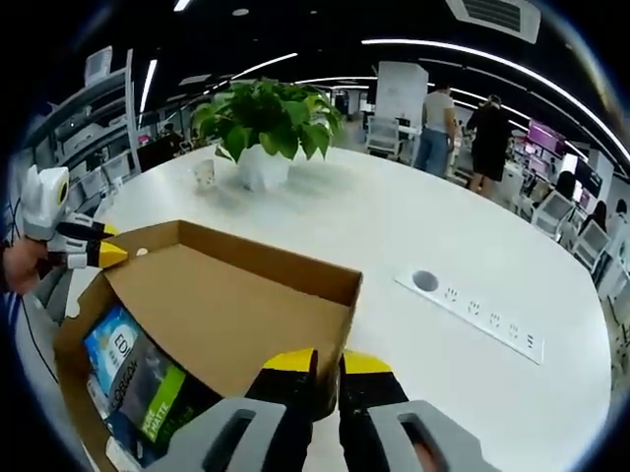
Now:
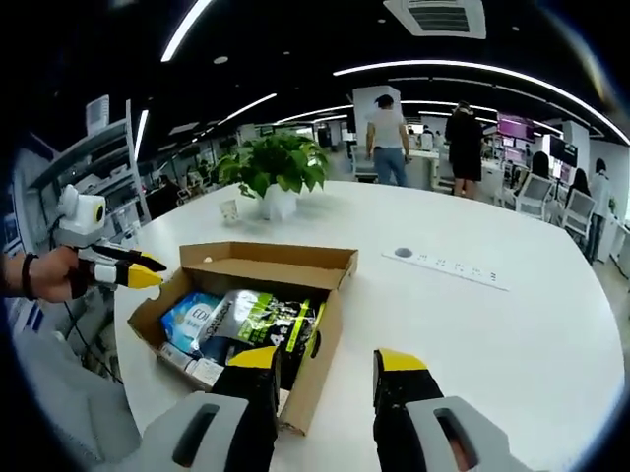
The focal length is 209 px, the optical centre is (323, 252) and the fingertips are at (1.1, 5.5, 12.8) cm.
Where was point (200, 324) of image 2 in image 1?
[119, 361]
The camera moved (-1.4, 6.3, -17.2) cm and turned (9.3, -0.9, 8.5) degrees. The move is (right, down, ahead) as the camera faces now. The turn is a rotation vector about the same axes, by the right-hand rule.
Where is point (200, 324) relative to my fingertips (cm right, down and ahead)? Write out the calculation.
In image 1: (119, 361)
Lens distortion: too large to triangulate
Estimated depth ≈ 27.5 cm
Right of the camera ≈ -19.6 cm
Down from the camera ≈ 11.3 cm
From the fingertips = (right, down, depth) − fingertips = (-19.6, 11.3, 27.5) − (1.1, 5.5, 12.8) = (-20.7, 5.8, 14.7) cm
Between the fingers? no
